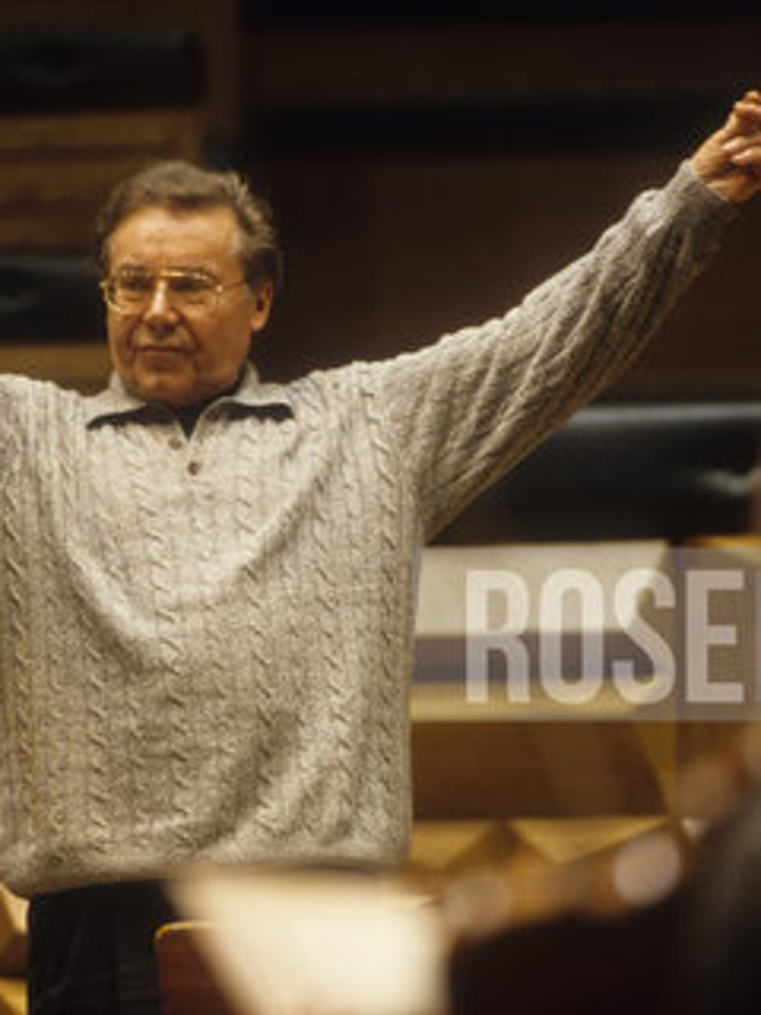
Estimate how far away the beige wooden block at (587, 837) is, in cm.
776.5
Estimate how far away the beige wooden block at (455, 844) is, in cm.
777.0
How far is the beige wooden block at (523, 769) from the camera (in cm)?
777.9
